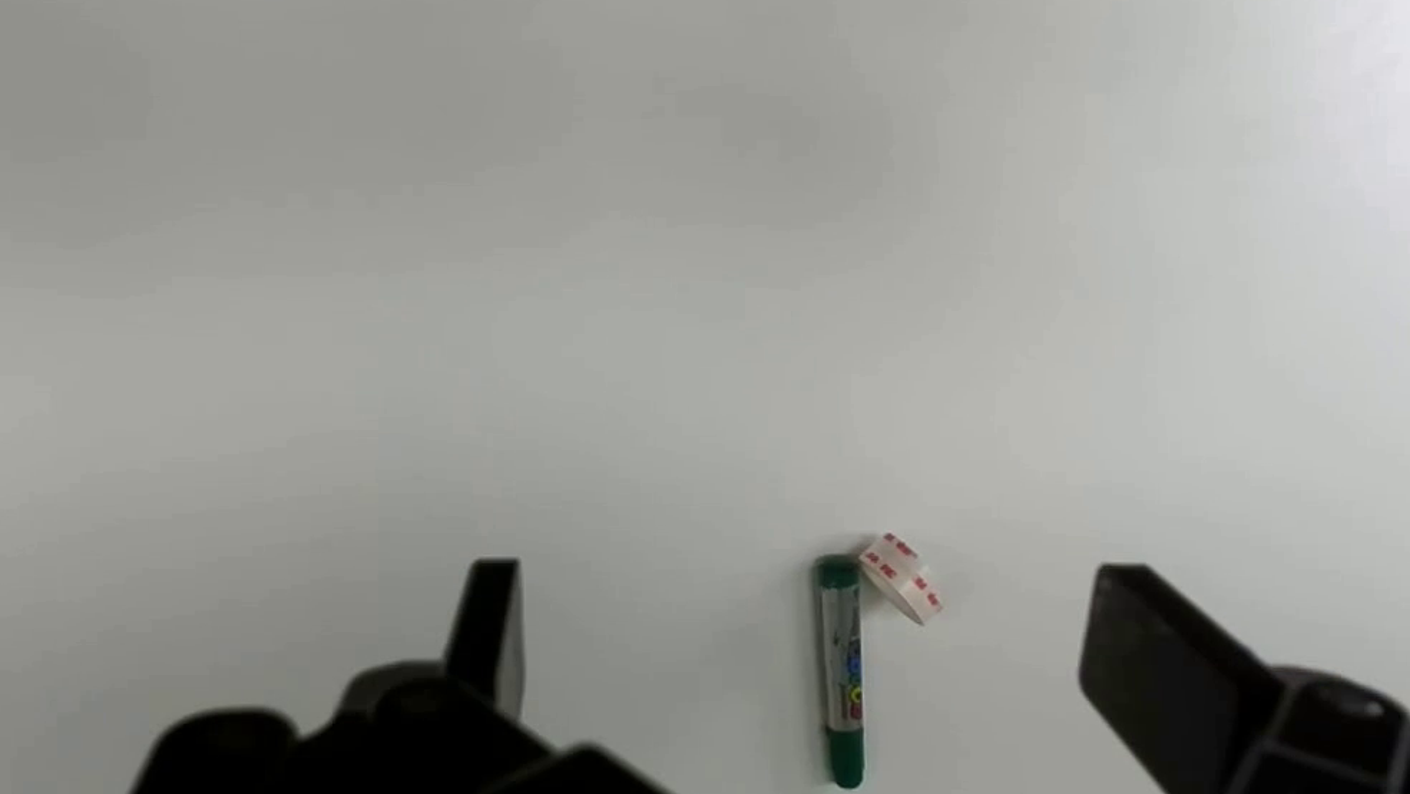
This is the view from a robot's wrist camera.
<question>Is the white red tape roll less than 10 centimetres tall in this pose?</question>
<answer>Yep</answer>
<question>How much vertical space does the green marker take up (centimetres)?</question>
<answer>1.9 centimetres</answer>
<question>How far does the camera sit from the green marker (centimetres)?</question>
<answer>49.8 centimetres</answer>
